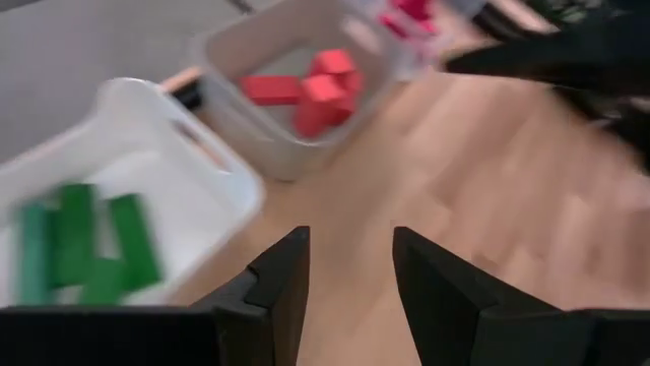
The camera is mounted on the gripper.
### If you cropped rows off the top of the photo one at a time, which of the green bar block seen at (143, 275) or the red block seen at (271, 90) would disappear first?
the red block

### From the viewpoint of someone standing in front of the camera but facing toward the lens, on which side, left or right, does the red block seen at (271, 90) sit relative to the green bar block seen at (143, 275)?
left

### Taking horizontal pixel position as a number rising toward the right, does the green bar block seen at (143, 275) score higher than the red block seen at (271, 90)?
no

